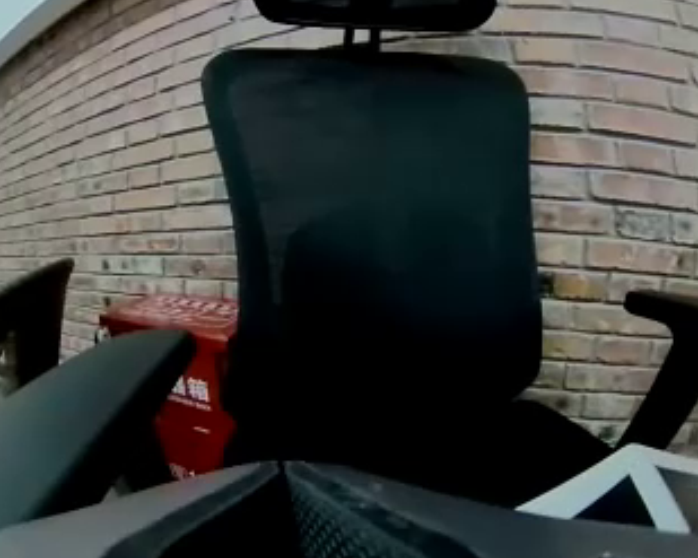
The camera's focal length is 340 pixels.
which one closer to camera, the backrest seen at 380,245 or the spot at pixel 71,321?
The backrest seen at 380,245
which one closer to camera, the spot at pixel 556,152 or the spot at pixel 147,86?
The spot at pixel 556,152
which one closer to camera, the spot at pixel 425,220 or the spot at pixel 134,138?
The spot at pixel 425,220
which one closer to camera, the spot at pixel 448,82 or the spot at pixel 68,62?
The spot at pixel 448,82
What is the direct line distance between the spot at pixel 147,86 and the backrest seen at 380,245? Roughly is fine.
77 cm
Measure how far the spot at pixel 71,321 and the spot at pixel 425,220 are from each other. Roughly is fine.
120 cm
